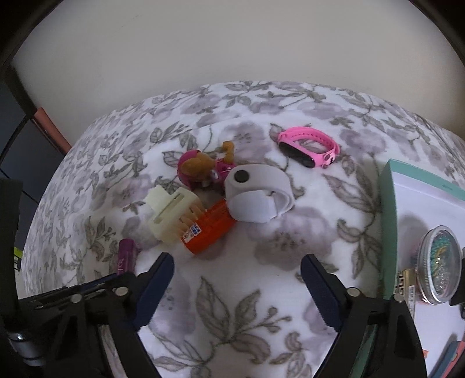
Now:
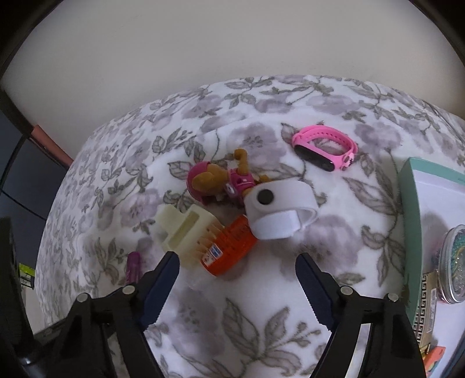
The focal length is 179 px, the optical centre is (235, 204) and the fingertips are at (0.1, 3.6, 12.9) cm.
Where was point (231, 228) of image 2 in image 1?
[212, 210]
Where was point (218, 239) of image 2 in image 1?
[199, 220]
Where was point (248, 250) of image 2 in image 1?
[226, 231]
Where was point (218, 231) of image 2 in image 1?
[200, 212]
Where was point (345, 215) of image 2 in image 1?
[322, 208]
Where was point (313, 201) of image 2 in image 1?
[288, 186]
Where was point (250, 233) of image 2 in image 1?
[228, 214]
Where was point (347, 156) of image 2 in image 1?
[328, 155]
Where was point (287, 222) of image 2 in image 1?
[264, 208]
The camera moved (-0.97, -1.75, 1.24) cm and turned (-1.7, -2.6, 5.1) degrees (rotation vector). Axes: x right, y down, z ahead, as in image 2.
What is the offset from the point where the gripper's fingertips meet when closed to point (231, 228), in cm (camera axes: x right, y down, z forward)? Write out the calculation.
In image 1: (212, 210)
Lens distortion: small
Corrected for the turn = (212, 210) rotated by (1.7, 2.6, -5.1) degrees = (221, 206)
Disparity in y = 206 - 228 = -22 px
Pixels from centre = 206 - 204 = 2 px
Depth = (focal length * move down - pixels from centre * move ahead) / disparity = (179 * (-1.75) - 2 * 1.24) / (-22) = (-313.25 - 2.48) / (-22) = -315.73 / (-22) = 14.4 cm
Right of the camera = (x - centre x) * depth / focal length = (231 - 235) * 14.4 / 179 = -0.3 cm
Down from the camera = (y - centre y) * depth / focal length = (228 - 204) * 14.4 / 179 = 1.9 cm
Offset = (right, down, depth) - fingertips = (-0.3, 1.9, 14.4) - (0.1, 3.6, 12.9) = (-0.4, -1.7, 1.5) cm
Would the fingertips close on that exact spot? no
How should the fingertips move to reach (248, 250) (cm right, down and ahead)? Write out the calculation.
In image 1: (226, 231)
Lens distortion: small
Corrected for the turn = (226, 231) rotated by (1.7, 2.6, -5.1) degrees = (236, 226)
Disparity in y = 226 - 250 = -24 px
Pixels from centre = 226 - 204 = 22 px
Depth = (focal length * move down - pixels from centre * move ahead) / disparity = (179 * (-1.75) - 22 * 1.24) / (-24) = (-313.25 - 27.28) / (-24) = -340.53 / (-24) = 14.2 cm
Right of the camera = (x - centre x) * depth / focal length = (248 - 235) * 14.2 / 179 = 1.0 cm
Down from the camera = (y - centre y) * depth / focal length = (250 - 204) * 14.2 / 179 = 3.6 cm
Offset = (right, down, depth) - fingertips = (1.0, 3.6, 14.2) - (0.1, 3.6, 12.9) = (0.9, 0.0, 1.3) cm
Would the fingertips close on that exact spot? maybe
